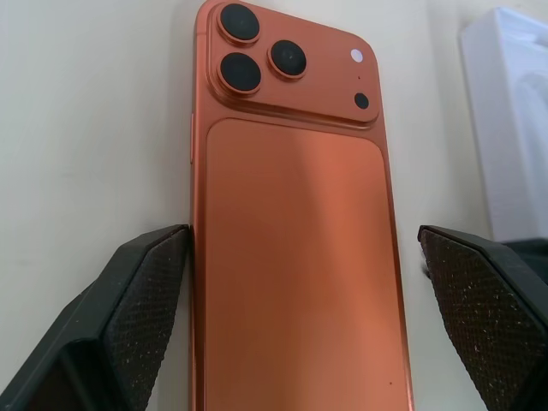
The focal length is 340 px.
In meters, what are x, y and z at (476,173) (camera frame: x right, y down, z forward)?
(0.102, -0.017, 0.170)

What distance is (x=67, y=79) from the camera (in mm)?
100

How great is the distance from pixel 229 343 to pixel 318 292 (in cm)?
3.0

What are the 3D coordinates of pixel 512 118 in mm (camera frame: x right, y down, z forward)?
(112, -42, 158)

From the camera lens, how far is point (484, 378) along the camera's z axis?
0.231 ft

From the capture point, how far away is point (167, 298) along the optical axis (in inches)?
3.25

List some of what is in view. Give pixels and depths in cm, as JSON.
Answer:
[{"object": "copper-orange phone", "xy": [294, 258], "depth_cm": 9.9}]

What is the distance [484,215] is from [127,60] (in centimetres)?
17.1

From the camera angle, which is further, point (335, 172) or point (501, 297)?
point (335, 172)

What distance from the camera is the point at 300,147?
10.8cm

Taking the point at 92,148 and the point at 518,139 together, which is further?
the point at 518,139

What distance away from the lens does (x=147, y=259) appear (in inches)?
2.81

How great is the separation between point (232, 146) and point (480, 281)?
71 millimetres

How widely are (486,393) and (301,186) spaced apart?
0.07m

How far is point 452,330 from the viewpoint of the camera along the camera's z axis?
0.275 feet

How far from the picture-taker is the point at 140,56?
11.0cm

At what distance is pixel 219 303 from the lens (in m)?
0.09

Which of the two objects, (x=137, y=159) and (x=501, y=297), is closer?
(x=501, y=297)
